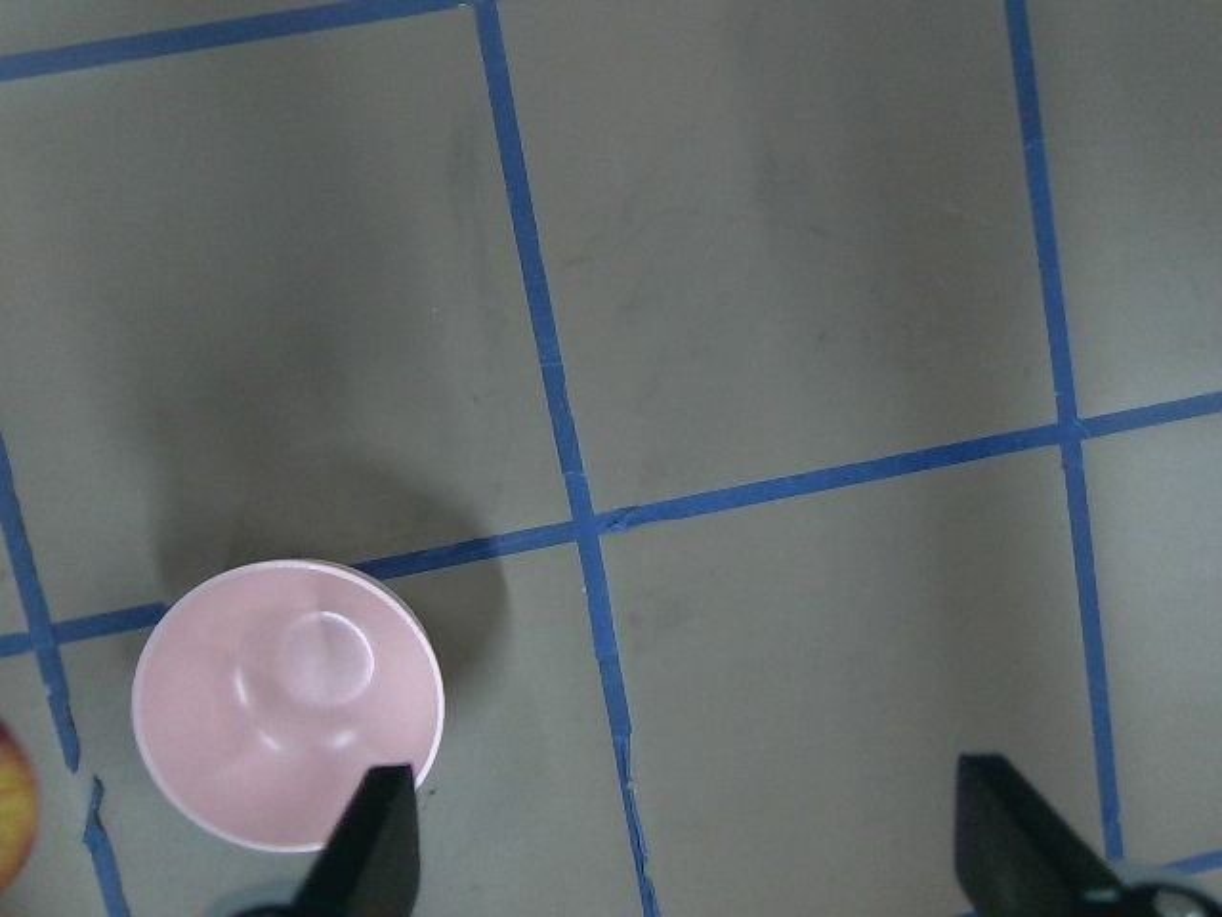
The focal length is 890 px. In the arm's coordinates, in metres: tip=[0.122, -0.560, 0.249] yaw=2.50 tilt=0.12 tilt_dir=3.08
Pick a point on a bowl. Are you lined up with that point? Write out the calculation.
Bowl: at (291, 677)
Spot straight below the gripper: (594, 567)
Gap right in the picture ~ -0.139 m
Gap up in the picture ~ -0.045 m
Picture right, in the arm's axes = (cos(yaw), sin(yaw)) = (cos(2.50), sin(2.50)) = (-0.801, 0.598)
Picture up, in the arm's axes = (-sin(yaw), cos(yaw)) = (-0.598, -0.801)
Move = gap right * picture right + gap up * picture up = -0.139 * (-0.801, 0.598) + (-0.045) * (-0.598, -0.801) = (0.138, -0.047) m
Target = tip + move = (0.122, -0.560) + (0.138, -0.047) = (0.260, -0.607) m
Distance to move = sqrt(0.138**2 + (-0.047)**2) = 0.146 m
Lined up (within 0.02 m)? 0.146 >= 0.02, so no
